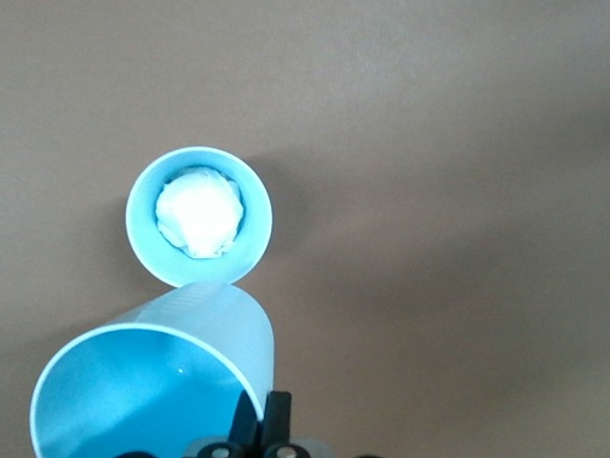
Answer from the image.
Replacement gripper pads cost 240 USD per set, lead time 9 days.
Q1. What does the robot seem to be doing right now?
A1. It looks to be tipping or moving a held cup next to another cup, maybe to pour or transfer something.

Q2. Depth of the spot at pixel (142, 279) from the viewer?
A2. Approximately 32.3 centimetres.

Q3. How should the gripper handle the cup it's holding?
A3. Keep a light but steady grip on the rim so the thin wall doesn't bend or slip.

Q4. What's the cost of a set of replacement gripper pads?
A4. 240 USD per set

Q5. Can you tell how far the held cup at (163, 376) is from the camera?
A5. Approximately 19.8 centimetres.

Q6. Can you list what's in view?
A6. Two light blue cups, a crumpled white wad inside one of them, black gripper fingers and a plain brownish surface.

